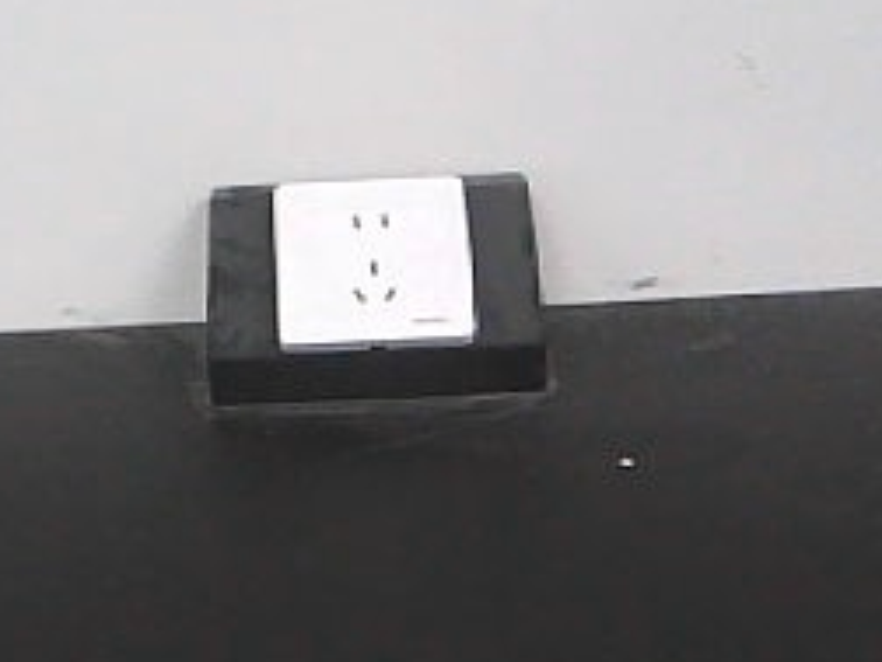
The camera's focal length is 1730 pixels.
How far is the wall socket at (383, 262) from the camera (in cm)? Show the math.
Physical span ≈ 8.6 cm
Endpoints: (274, 268), (470, 259)
Apparent span = √((470 - 274)² + (268 - 259)²) = 196 px
Depth = focal length × physical span / apparent span = 1730 × 8.6 / 196 = 75.9 cm
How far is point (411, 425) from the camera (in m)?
0.729
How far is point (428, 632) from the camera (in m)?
0.600
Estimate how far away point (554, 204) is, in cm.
80.3
